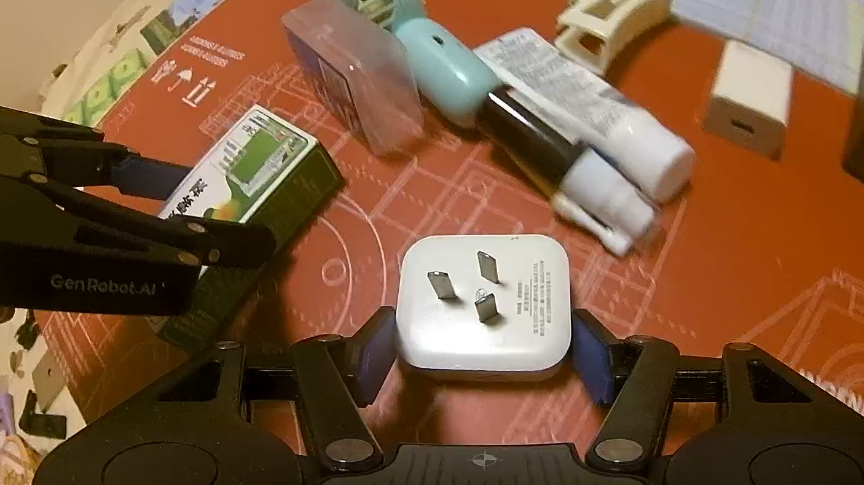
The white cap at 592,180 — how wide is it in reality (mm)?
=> To grasp the white cap at 592,180, the gripper must open about 20mm.
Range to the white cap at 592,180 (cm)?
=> Looking through the camera, the white cap at 592,180 is about 17.6cm away.
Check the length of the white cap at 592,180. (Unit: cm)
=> The estimate for the length of the white cap at 592,180 is 3.9cm.
